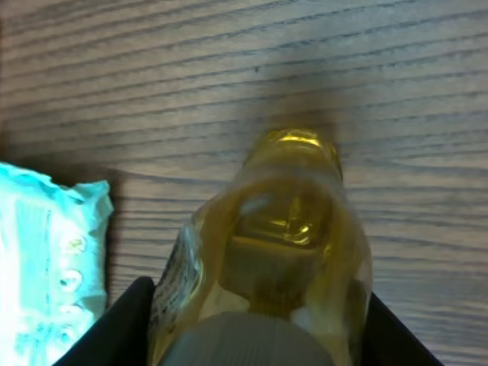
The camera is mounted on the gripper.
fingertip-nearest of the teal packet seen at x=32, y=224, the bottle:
the bottle
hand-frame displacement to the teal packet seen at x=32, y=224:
left by 10.0 cm, down by 3.7 cm, forward by 8.2 cm
